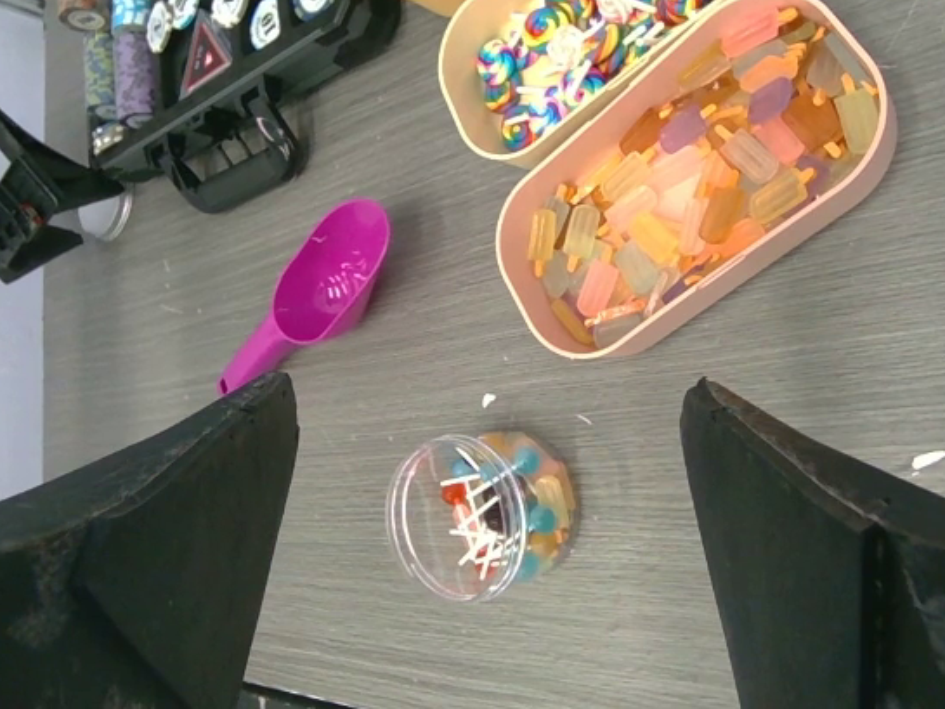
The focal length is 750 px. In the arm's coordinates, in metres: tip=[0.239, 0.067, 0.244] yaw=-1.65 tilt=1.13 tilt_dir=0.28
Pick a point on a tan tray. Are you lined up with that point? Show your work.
Tan tray: pixel (590, 144)
Going straight down, the gripper lands at: (803, 400)
Gap right in the image ≈ -0.087 m
Gap up in the image ≈ 0.128 m
Image right, in the arm's axes = (cos(yaw), sin(yaw)) = (cos(-1.65), sin(-1.65)) = (-0.079, -0.997)
Image up, in the arm's axes = (-sin(yaw), cos(yaw)) = (0.997, -0.079)
Move = gap right × image right + gap up × image up = -0.087 × (-0.079, -0.997) + 0.128 × (0.997, -0.079) = (0.134, 0.077) m
Goal = tip + move = (0.239, 0.067) + (0.134, 0.077) = (0.373, 0.144) m
Length of the move = √(0.134² + 0.077²) = 0.155 m
Lined up (within 0.02 m)? 0.155 ≥ 0.02, so no
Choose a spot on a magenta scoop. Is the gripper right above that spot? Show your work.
Magenta scoop: pixel (325, 285)
Going straight down, the gripper lands at: (803, 400)
Gap right in the image ≈ -0.295 m
Gap up in the image ≈ 0.078 m
Image right, in the arm's axes = (cos(yaw), sin(yaw)) = (cos(-1.65), sin(-1.65)) = (-0.079, -0.997)
Image up, in the arm's axes = (-sin(yaw), cos(yaw)) = (0.997, -0.079)
Move = gap right × image right + gap up × image up = -0.295 × (-0.079, -0.997) + 0.078 × (0.997, -0.079) = (0.101, 0.288) m
Goal = tip + move = (0.239, 0.067) + (0.101, 0.288) = (0.340, 0.355) m
Length of the move = √(0.101² + 0.288²) = 0.305 m
Lined up (within 0.02 m)? 0.305 ≥ 0.02, so no
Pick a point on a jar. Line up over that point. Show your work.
Jar: pixel (482, 508)
Going straight down, the gripper lands at: (803, 400)
Gap right in the image ≈ -0.161 m
Gap up in the image ≈ -0.057 m
Image right, in the arm's axes = (cos(yaw), sin(yaw)) = (cos(-1.65), sin(-1.65)) = (-0.079, -0.997)
Image up, in the arm's axes = (-sin(yaw), cos(yaw)) = (0.997, -0.079)
Move = gap right × image right + gap up × image up = -0.161 × (-0.079, -0.997) + (-0.057) × (0.997, -0.079) = (-0.044, 0.165) m
Goal = tip + move = (0.239, 0.067) + (-0.044, 0.165) = (0.195, 0.232) m
Length of the move = √((-0.044)² + 0.165²) = 0.171 m
Lined up before the move (within 0.02 m)? 0.171 ≥ 0.02, so no
